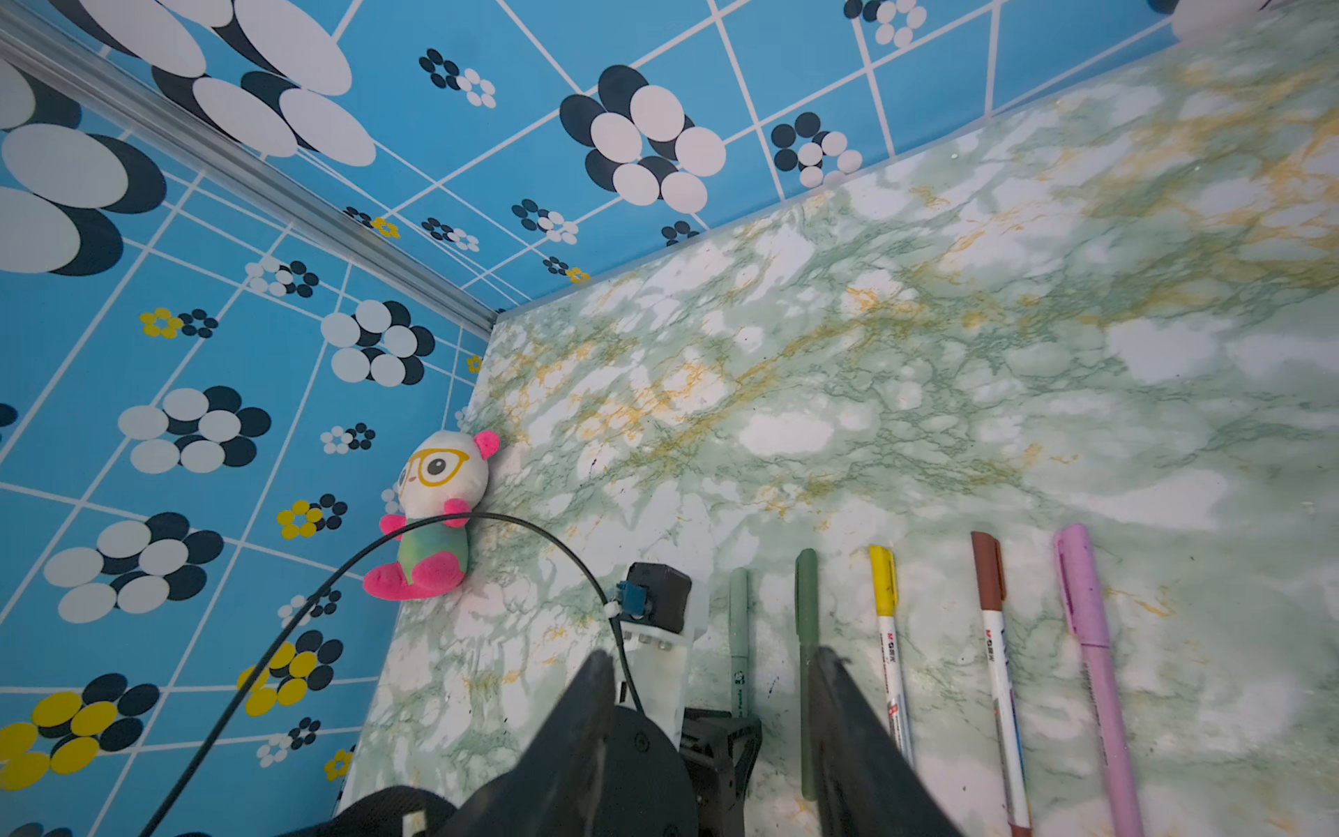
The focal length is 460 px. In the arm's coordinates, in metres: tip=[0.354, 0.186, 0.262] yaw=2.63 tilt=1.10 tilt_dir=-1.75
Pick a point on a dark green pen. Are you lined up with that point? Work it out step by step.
Dark green pen: pixel (806, 565)
Going straight down, the gripper lands at: (929, 690)
Error right in the picture ~ -0.062 m
Error up in the picture ~ 0.073 m
Picture right, in the arm's axes = (cos(yaw), sin(yaw)) = (cos(2.63), sin(2.63)) = (-0.872, 0.490)
Picture up, in the arm's axes = (-sin(yaw), cos(yaw)) = (-0.490, -0.872)
Move = error right * picture right + error up * picture up = -0.062 * (-0.872, 0.490) + 0.073 * (-0.490, -0.872) = (0.018, -0.094) m
New position = tip + move = (0.354, 0.186) + (0.018, -0.094) = (0.372, 0.092) m
Distance to move = sqrt(0.018**2 + (-0.094)**2) = 0.096 m
Lined up (within 0.02 m)? 0.096 >= 0.02, so no
